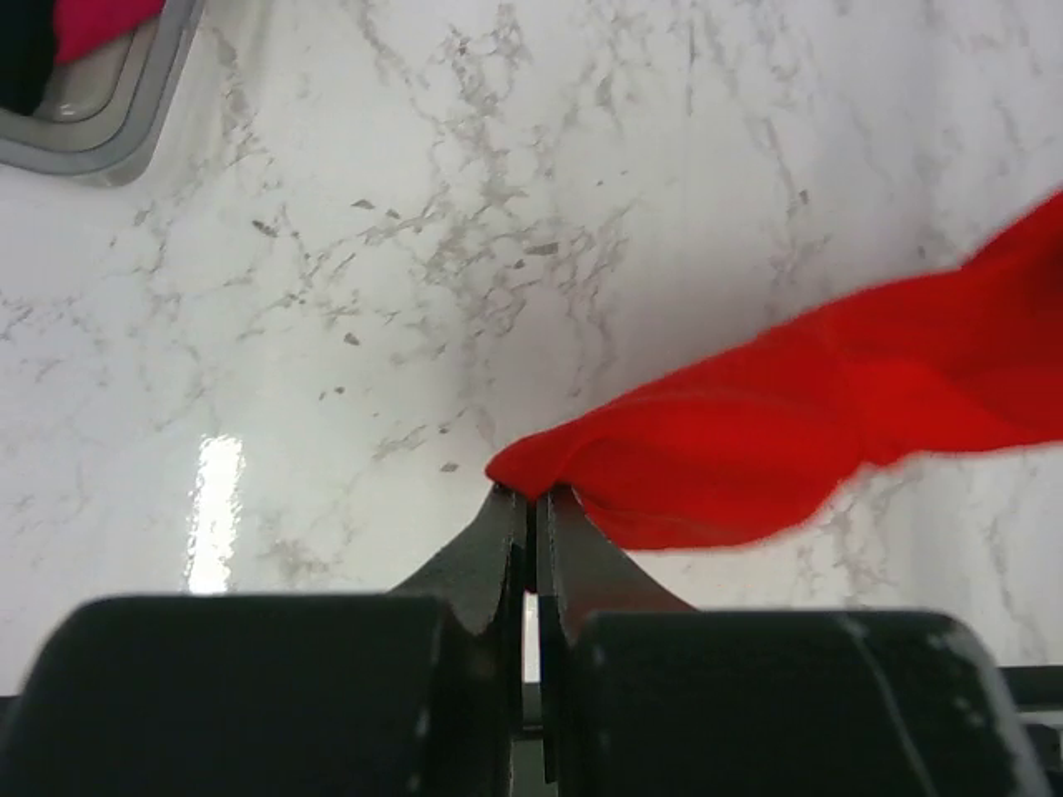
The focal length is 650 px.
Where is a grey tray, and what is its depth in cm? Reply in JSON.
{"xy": [93, 128], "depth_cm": 38.3}
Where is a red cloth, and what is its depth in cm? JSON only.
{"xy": [93, 25], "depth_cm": 37.5}
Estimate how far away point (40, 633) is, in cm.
35.4
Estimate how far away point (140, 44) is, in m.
0.395
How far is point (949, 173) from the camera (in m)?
0.593
